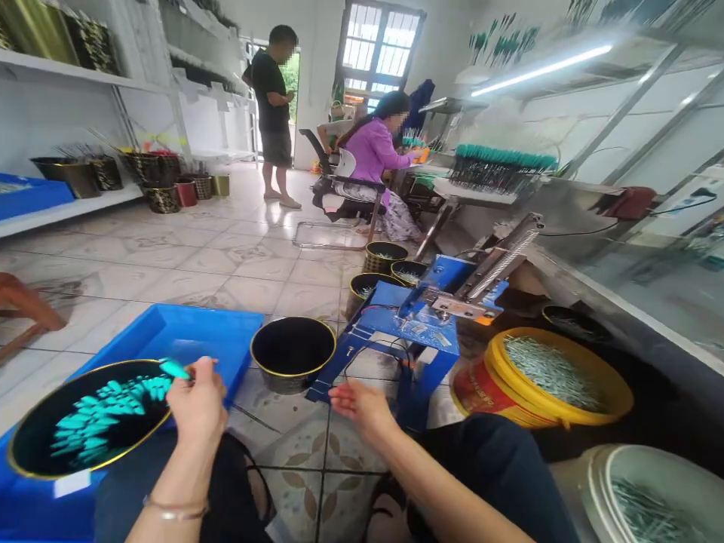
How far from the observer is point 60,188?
1.29m

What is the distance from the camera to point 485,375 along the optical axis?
753 mm

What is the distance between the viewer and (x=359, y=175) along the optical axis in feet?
4.79

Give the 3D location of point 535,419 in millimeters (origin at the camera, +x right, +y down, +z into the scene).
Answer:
(455, 520, 685)

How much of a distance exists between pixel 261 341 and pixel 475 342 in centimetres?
103.0

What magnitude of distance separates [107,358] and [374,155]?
1.68m

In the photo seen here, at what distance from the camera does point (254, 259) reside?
4.832ft

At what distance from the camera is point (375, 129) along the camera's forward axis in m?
1.31

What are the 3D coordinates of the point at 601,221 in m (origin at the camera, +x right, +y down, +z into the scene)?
(0.797, -0.222, 0.877)

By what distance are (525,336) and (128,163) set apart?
2.80 m

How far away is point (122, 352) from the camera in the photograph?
0.70 m

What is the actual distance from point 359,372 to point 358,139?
1.56m

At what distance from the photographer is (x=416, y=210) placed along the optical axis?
2280 millimetres

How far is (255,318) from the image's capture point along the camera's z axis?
3.011 ft

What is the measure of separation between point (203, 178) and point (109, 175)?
2.284 ft

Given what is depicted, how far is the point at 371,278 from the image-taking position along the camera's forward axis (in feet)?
3.61

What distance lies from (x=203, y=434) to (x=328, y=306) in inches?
36.87

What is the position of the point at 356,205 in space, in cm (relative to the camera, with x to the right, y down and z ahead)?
(-4.2, -55.4, 152.4)
